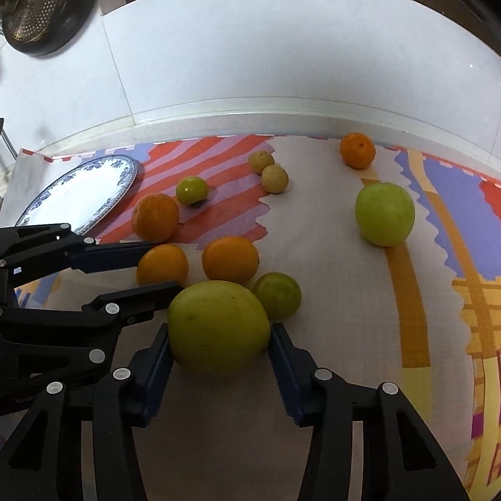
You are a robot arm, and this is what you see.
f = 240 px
Q: Which direction, left or right, would you tug the blue-rimmed plate seen at <82, 195> to get it nearer the middle of the image?
A: right
Q: Right or left: which direction should I push the blue-rimmed plate seen at <82, 195> to close its gap with the photo's centre line?
A: right
Q: A list of the two items meant to run from left to right was accidentally written right to left. Which item heads that mistaken list, the big green fruit seen at <384, 205> or the yellow-green fruit seen at <219, 326>?
A: the big green fruit
Q: Which way in the image should the yellow-green fruit seen at <219, 326> be dragged so it ends up nearer the big green fruit seen at <384, 205>, right or left?
A: right
